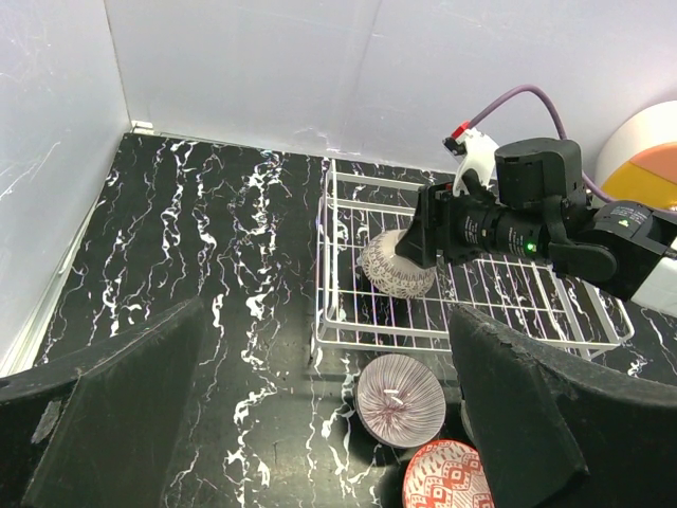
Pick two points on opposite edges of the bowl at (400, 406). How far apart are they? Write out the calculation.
Actual size ≈ 10.9 cm
Opposite edges: (400, 355), (400, 447)
Size in the image = 447 − 355 = 92 px
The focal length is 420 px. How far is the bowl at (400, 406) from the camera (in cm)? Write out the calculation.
Depth = focal length × actual size / size in the image = 420 × 10.9 / 92 = 49.8 cm
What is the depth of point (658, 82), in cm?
74.3
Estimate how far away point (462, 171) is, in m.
0.46
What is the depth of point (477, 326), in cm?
12.0
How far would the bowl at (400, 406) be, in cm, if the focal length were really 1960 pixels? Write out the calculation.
Depth = focal length × actual size / size in the image = 1960 × 10.9 / 92 = 232.2 cm
